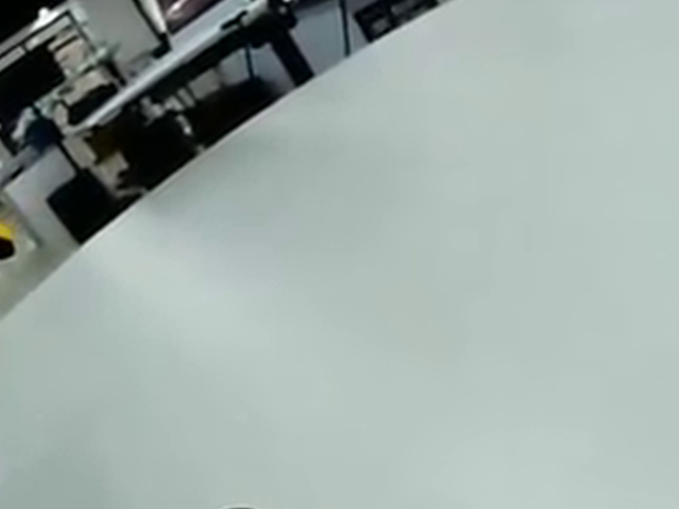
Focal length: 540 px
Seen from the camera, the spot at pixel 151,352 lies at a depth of 26.2 cm.
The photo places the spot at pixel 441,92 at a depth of 40.3 cm.
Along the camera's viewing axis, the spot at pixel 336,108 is 48.7 cm out.
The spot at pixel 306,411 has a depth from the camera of 18.1 cm.
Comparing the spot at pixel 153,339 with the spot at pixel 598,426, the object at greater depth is the spot at pixel 153,339.
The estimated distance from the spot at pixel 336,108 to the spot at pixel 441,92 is 11.6 cm.
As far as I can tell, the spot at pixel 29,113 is 304.4 cm from the camera.
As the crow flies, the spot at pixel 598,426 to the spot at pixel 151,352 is 21.5 cm.
